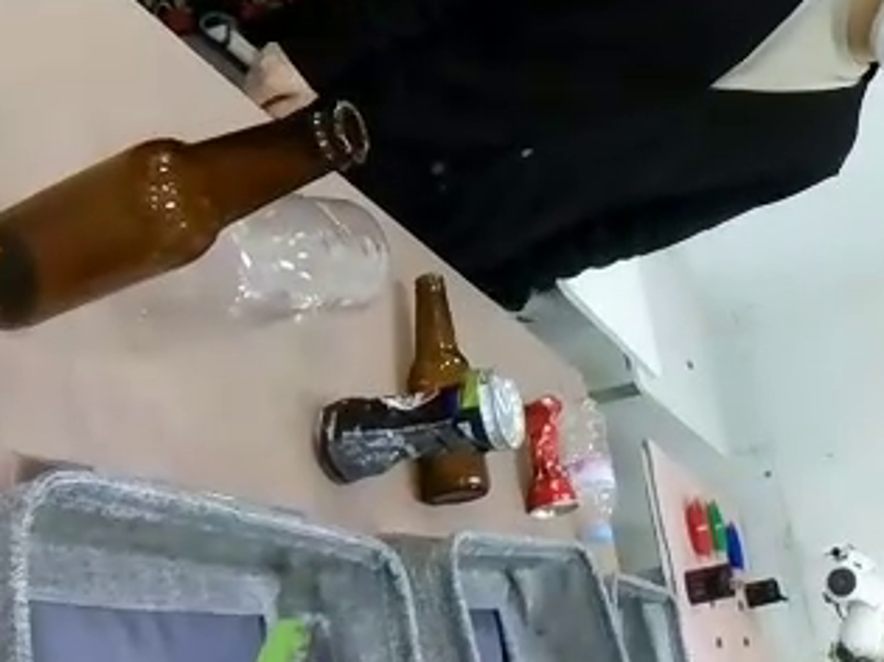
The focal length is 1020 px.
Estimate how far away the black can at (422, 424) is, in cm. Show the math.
Real size ≈ 13.9 cm
Endpoints: (317, 446), (523, 404)
Apparent size = √((523 - 317)² + (446 - 404)²) = 210 px
Depth = focal length · real size / apparent size = 1020 · 13.9 / 210 = 67.5 cm
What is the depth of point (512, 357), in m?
1.105
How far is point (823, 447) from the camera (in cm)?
355.6
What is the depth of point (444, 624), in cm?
59.2
